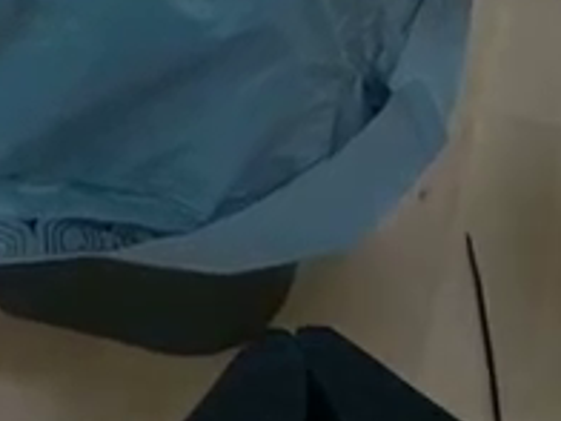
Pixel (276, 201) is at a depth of 25.7 cm.
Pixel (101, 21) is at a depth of 21.0 cm.
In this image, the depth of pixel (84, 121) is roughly 23.3 cm.
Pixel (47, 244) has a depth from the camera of 27.2 cm.
